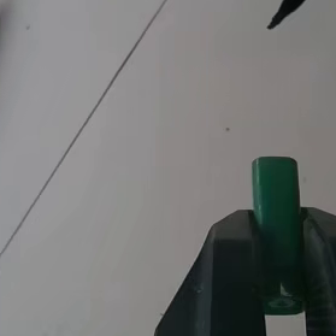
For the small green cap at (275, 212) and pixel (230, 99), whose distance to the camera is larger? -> pixel (230, 99)
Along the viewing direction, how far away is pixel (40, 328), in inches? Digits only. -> 7.8
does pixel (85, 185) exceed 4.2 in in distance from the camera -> Yep
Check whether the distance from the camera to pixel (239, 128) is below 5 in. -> Nope
